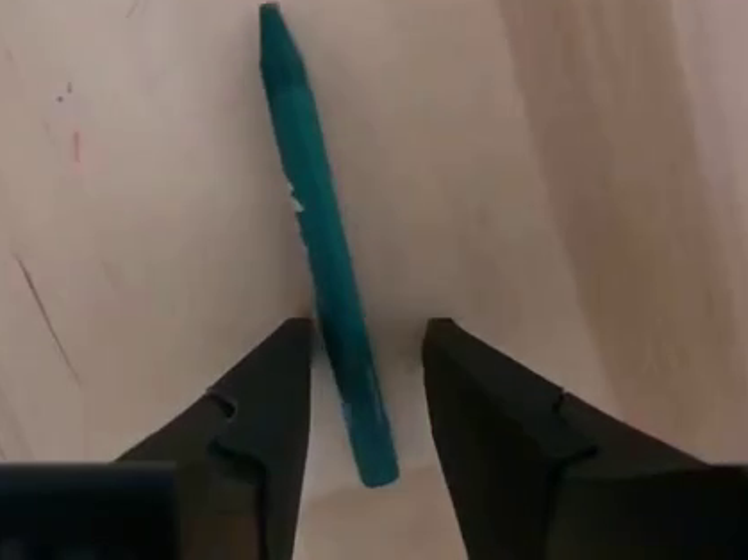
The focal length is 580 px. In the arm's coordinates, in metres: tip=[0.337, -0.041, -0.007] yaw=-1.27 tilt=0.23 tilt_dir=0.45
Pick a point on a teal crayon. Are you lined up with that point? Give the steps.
Teal crayon: pixel (320, 239)
Where the gripper would land: (374, 339)
Offset right in the picture ≈ -0.010 m
Offset up in the picture ≈ 0.020 m
Picture right, in the arm's axes = (cos(yaw), sin(yaw)) = (cos(-1.27), sin(-1.27)) = (0.296, -0.955)
Picture up, in the arm's axes = (-sin(yaw), cos(yaw)) = (0.955, 0.296)
Move = offset right * picture right + offset up * picture up = -0.010 * (0.296, -0.955) + 0.020 * (0.955, 0.296) = (0.016, 0.015) m
Goal = tip + move = (0.337, -0.041) + (0.016, 0.015) = (0.353, -0.026) m
Length of the move = sqrt(0.016^2 + 0.015^2) = 0.022 m
Lined up (within 0.02 m)? 0.022 >= 0.02, so no
